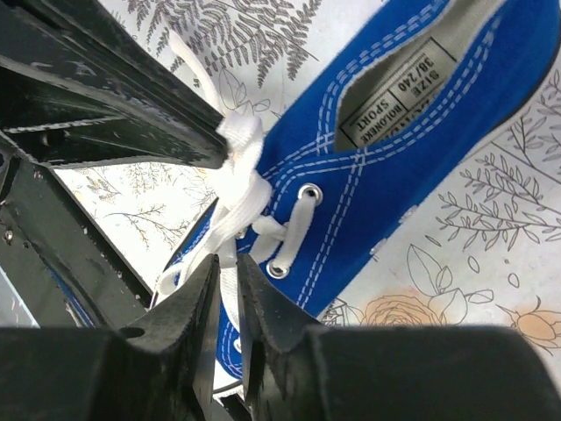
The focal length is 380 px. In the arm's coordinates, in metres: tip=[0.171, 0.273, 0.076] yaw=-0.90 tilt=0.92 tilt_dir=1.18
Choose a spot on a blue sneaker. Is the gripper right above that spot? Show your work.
Blue sneaker: pixel (441, 67)
Going straight down, the gripper lands at: (227, 261)
Error right in the picture: about 0.067 m
Error up in the picture: about 0.075 m
Picture right, in the arm's axes = (cos(yaw), sin(yaw)) = (cos(-0.90), sin(-0.90)) = (0.622, -0.783)
Picture up, in the arm's axes = (-sin(yaw), cos(yaw)) = (0.783, 0.622)
Move = error right * picture right + error up * picture up = 0.067 * (0.622, -0.783) + 0.075 * (0.783, 0.622) = (0.100, -0.006) m
New position = tip + move = (0.171, 0.273) + (0.100, -0.006) = (0.271, 0.267) m
Length of the move = sqrt(0.100^2 + (-0.006)^2) = 0.100 m
Lined up (within 0.02 m)? 0.100 >= 0.02, so no
